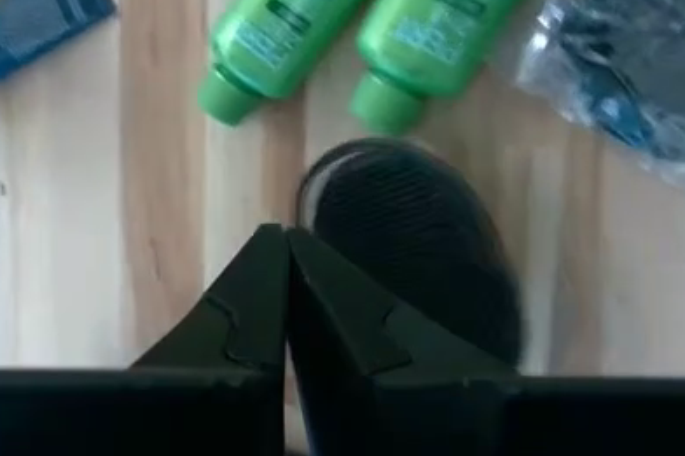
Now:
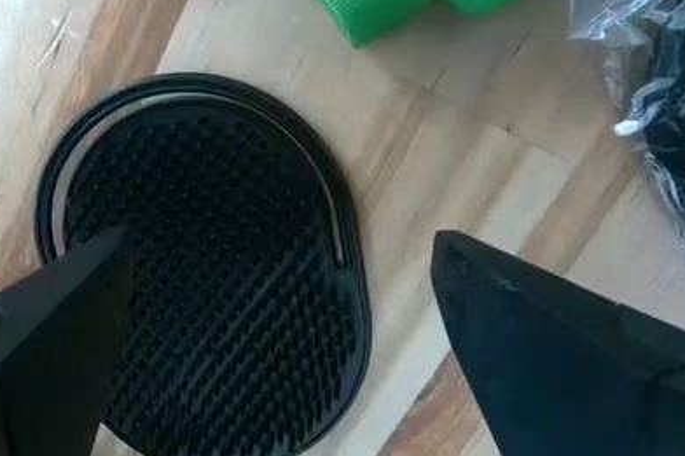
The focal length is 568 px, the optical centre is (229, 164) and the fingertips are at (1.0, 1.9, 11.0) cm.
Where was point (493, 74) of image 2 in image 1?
[488, 120]
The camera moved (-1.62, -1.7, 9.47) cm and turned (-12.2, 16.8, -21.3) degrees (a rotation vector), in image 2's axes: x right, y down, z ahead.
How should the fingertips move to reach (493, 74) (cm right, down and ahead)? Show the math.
Same point in image 1: (488, 120)
Lens distortion: small
With the camera's turn undone = (488, 120) rotated by (12.2, -16.8, 21.3) degrees = (332, 69)
Parallax in x = 332 − 493 = -161 px
Pixels from centre = 332 − 229 = 103 px
Depth = (focal length × move right − pixels from centre × move ahead) / parallax = (568 × (-1.62) − 103 × 9.47) / (-161) = (-920.16 − 975.41) / (-161) = -1895.57 / (-161) = 11.8 cm
Right of the camera = (x − centre x) × depth / focal length = (493 − 229) × 11.8 / 568 = 5.5 cm
Down from the camera = (y − centre y) × depth / focal length = (74 − 164) × 11.8 / 568 = -1.9 cm
From the fingertips = (right, down, depth) − fingertips = (5.5, -1.9, 11.8) − (1.0, 1.9, 11.0) = (4.5, -3.8, 0.8) cm
Between the fingers? no
